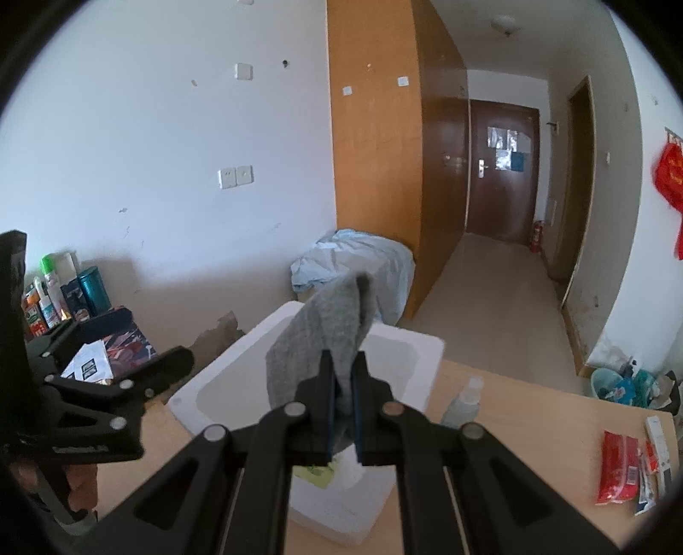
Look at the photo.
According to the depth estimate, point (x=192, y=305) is 97.9 cm from the camera.
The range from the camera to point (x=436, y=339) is 21.9 cm.
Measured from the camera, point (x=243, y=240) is 113.9 cm away.
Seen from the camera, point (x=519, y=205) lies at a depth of 287.3 cm.
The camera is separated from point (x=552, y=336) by 142.5 cm.
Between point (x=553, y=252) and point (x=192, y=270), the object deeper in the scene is point (x=553, y=252).
